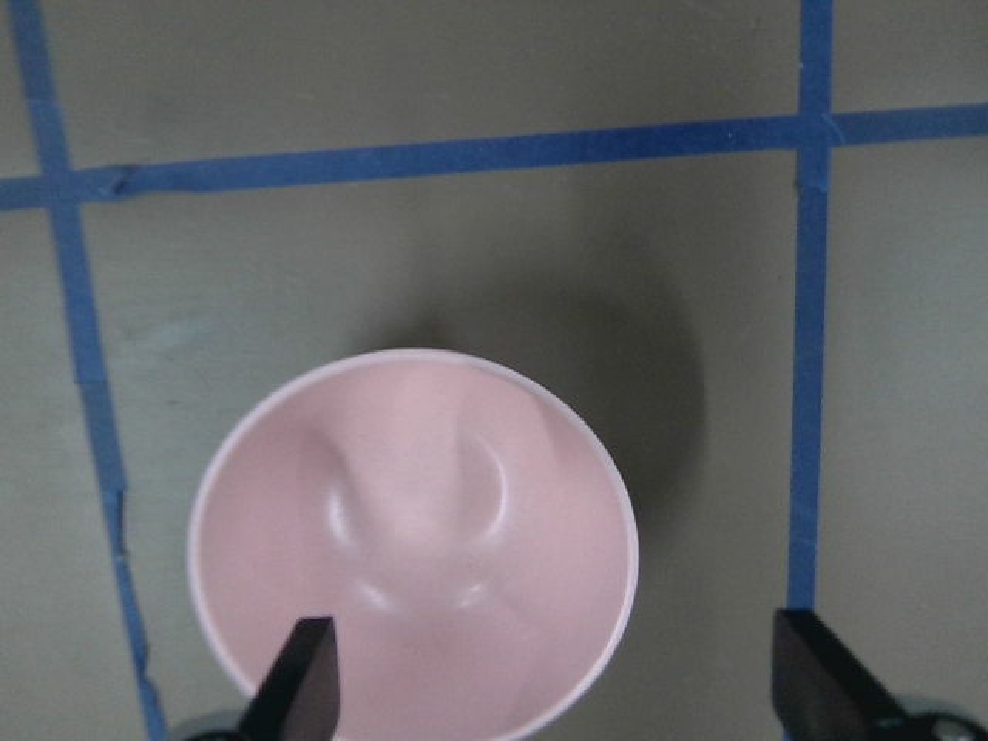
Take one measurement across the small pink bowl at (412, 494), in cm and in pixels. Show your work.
True span ~ 11.9 cm
Opposite edges: (189, 544), (636, 544)
Span in the image = 636 - 189 = 447 px
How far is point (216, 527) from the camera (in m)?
0.19
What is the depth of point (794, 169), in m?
0.22
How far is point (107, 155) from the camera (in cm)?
21.3
